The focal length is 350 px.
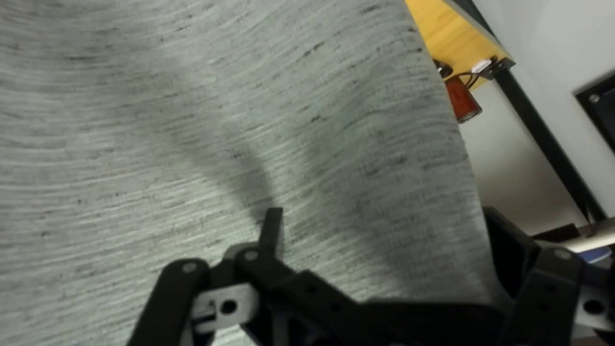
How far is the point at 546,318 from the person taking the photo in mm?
80

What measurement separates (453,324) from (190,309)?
6.7 cm

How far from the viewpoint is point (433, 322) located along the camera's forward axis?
88 millimetres

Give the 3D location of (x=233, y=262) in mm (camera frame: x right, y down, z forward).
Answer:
(-25, 29, 114)

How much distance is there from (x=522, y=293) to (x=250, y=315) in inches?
3.12

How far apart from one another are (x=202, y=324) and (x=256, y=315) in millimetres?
17

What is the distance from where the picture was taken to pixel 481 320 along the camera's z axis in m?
0.088

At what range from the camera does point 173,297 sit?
95 mm

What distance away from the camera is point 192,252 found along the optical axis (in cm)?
15.9

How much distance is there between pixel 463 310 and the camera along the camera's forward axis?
0.302 ft

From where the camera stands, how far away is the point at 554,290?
0.090 m

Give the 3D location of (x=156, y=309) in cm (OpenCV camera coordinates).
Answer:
(-3.9, 3.5, 9.1)

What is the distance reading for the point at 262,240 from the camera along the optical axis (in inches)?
5.05

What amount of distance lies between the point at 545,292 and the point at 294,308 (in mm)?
63

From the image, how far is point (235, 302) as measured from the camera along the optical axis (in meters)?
0.113

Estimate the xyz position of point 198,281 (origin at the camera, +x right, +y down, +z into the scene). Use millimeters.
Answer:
(-32, 31, 102)
